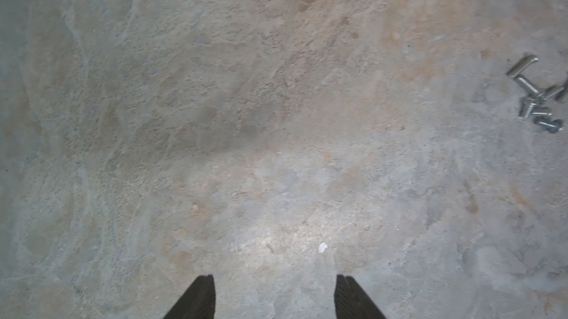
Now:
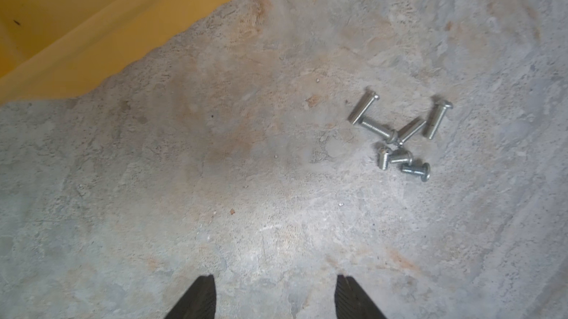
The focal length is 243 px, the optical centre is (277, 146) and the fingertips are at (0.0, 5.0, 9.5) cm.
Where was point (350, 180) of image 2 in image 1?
[496, 122]
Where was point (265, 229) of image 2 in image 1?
[424, 148]
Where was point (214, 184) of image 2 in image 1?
[395, 101]
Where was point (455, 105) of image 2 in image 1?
out of view
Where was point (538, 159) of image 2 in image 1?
out of view
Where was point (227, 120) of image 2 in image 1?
[419, 52]
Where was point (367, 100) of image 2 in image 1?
[525, 61]
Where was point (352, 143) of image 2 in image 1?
[505, 93]
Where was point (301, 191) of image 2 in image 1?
[458, 123]
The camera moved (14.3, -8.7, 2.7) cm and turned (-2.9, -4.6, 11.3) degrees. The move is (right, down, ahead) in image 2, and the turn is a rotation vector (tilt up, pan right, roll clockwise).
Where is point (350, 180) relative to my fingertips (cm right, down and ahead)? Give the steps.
Match in image 1: (496, 122)
Lens distortion: small
Without the rotation = (496, 122) rotated by (2.9, 4.6, -11.3) degrees = (526, 59)
Shift in x = 526 − 350 = 176 px
Pixels from centre = 526 − 277 = 249 px
Depth = (focal length × move right − pixels from centre × move ahead) ÷ shift = (243 × 14.3 − 249 × 2.7) ÷ 176 = (3474.9 − 672.3) ÷ 176 = 2802.6 ÷ 176 = 15.9 cm
Right of the camera = (x − centre x) × depth ÷ focal length = (350 − 277) × 15.9 ÷ 243 = 4.8 cm
Down from the camera = (y − centre y) × depth ÷ focal length = (180 − 146) × 15.9 ÷ 243 = 2.2 cm
From the fingertips = (right, down, depth) − fingertips = (4.8, 2.2, 15.9) − (0.0, 5.0, 9.5) = (4.8, -2.8, 6.4) cm
Is that point where the fingertips would close? no
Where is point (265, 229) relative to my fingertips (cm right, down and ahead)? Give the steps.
Match in image 1: (424, 148)
Lens distortion: small
Without the rotation = (424, 148) rotated by (2.9, 4.6, -11.3) degrees = (449, 103)
Shift in x = 449 − 265 = 184 px
Pixels from centre = 449 − 277 = 172 px
Depth = (focal length × move right − pixels from centre × move ahead) ÷ shift = (243 × 14.3 − 172 × 2.7) ÷ 184 = (3474.9 − 464.4) ÷ 184 = 3010.5 ÷ 184 = 16.4 cm
Right of the camera ≈ -0.8 cm
Down from the camera ≈ 5.3 cm
From the fingertips = (right, down, depth) − fingertips = (-0.8, 5.3, 16.4) − (0.0, 5.0, 9.5) = (-0.8, 0.3, 6.9) cm
Is that point where the fingertips would close? no
